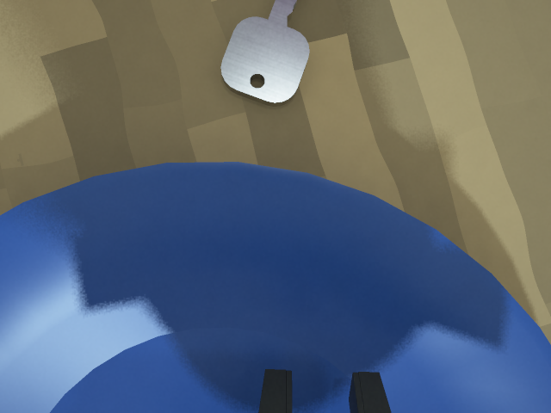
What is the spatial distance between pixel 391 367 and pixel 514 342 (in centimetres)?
2.9

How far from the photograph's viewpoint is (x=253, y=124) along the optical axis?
0.13 meters

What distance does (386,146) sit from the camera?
0.13m

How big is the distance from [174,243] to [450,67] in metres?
0.09

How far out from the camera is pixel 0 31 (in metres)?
0.13

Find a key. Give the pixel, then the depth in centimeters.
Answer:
(266, 57), 12.8 centimeters

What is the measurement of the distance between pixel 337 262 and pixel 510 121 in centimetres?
6.7

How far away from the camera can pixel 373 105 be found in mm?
133

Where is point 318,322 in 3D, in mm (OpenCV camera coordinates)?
(11, 29, 119)

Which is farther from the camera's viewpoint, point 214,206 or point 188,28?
point 188,28

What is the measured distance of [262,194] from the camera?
0.11 m

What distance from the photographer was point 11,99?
5.01 inches

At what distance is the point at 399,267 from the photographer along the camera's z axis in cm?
11.0

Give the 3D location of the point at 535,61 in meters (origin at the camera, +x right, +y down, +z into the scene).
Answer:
(0.074, -0.041, 0.136)

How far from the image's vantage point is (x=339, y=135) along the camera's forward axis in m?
0.13

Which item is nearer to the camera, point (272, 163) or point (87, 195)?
point (87, 195)

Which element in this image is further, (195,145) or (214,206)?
(195,145)

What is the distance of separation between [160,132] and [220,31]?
0.03 metres
